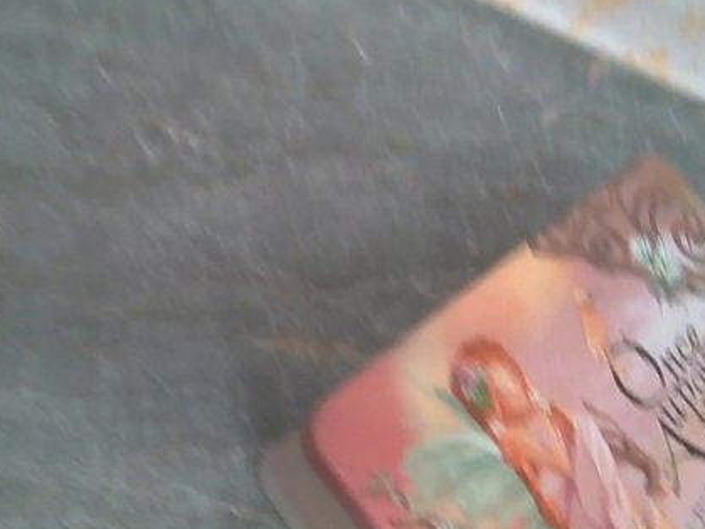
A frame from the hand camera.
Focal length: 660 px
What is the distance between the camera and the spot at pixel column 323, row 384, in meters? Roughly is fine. 0.32 meters
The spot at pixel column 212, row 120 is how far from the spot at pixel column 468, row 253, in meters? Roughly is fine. 0.16 meters
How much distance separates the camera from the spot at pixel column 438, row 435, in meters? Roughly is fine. 0.23 meters
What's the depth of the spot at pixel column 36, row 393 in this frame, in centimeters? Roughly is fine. 26 centimeters
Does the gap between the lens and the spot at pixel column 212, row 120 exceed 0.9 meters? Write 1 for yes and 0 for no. 0
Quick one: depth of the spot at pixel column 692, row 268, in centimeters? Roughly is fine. 32 centimeters
